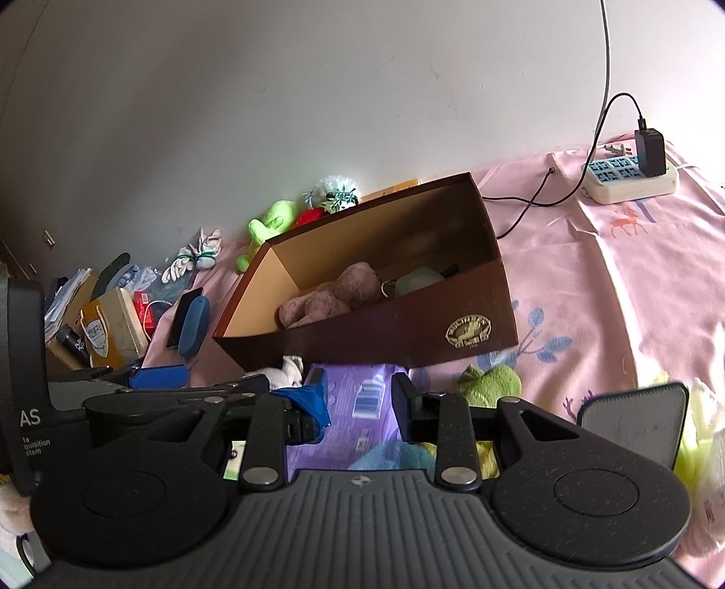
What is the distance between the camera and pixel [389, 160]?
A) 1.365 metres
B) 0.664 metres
B

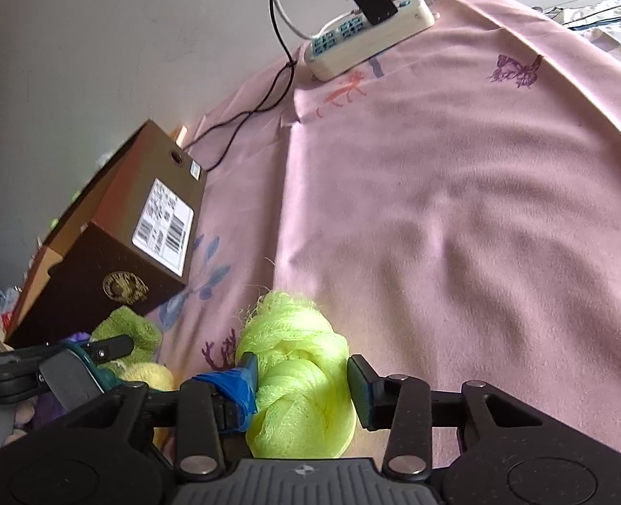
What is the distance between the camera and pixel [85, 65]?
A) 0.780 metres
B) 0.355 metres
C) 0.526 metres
C

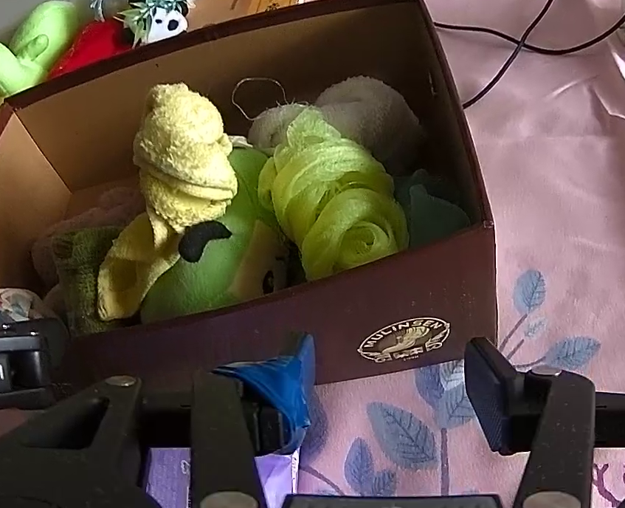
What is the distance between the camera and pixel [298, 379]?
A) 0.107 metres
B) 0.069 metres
A

